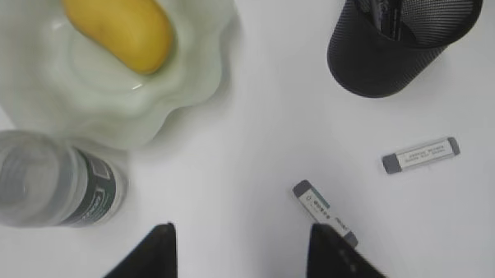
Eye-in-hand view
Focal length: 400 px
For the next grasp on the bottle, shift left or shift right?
Going by the photo, left.

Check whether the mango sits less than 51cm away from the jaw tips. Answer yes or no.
Yes.

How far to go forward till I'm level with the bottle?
The bottle: 10.1cm.

